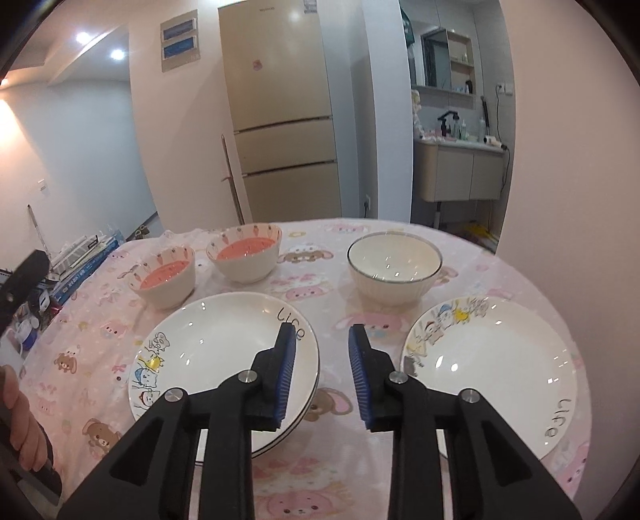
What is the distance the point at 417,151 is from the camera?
1.372 m

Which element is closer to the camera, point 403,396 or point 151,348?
point 403,396

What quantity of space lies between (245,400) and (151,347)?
238 millimetres

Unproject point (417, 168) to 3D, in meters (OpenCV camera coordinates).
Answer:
(0.650, -0.657, 1.447)

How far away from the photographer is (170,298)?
309mm

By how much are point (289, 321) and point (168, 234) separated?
518mm

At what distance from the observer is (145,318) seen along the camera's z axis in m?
0.317

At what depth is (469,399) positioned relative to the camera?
0.062 metres

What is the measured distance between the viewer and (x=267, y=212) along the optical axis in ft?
4.467

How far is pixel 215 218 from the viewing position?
1818 mm

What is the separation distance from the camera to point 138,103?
1.193 metres

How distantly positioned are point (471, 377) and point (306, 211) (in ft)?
4.210

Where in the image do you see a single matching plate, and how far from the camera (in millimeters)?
(492, 372), 191 millimeters

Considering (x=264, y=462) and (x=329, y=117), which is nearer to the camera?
(x=264, y=462)

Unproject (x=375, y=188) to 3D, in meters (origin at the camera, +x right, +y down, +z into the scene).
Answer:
(0.355, -0.499, 1.478)

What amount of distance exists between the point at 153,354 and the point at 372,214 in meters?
1.589

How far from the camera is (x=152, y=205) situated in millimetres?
3212

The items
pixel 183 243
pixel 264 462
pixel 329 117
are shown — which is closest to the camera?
pixel 264 462
